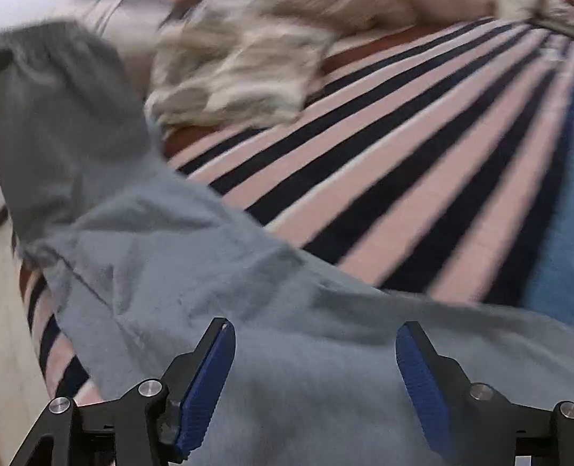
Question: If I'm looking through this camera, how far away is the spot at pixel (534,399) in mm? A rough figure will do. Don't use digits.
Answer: One hundred twenty-six millimetres

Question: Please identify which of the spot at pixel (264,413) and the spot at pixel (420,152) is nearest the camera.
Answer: The spot at pixel (264,413)

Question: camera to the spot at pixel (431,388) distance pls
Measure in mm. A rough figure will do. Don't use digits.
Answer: Seventy-six millimetres

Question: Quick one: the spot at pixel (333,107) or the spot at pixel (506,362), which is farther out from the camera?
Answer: The spot at pixel (333,107)

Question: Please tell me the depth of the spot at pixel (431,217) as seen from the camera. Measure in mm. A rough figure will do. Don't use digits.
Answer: Two hundred forty-two millimetres

